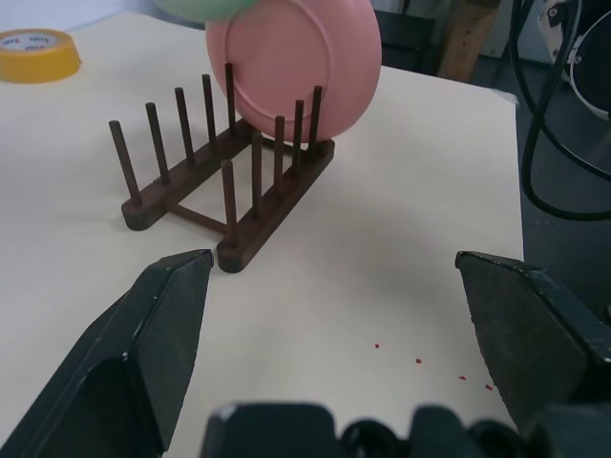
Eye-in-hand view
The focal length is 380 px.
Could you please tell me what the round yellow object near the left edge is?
A roll of tape
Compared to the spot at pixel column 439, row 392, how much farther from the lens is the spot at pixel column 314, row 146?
142 mm.
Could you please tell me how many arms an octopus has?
Eight
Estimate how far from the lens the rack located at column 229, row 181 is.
244 mm.
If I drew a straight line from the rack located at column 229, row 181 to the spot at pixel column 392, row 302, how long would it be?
146 mm.
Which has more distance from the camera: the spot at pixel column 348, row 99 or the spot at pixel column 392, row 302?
The spot at pixel column 348, row 99.
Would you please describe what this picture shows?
A gripper's two dark jaws reach over a white table holding a dark brown peg rack with a pink plate and a pale green item in it, with a roll of yellow tape off to the left.
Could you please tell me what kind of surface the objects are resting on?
A white tabletop
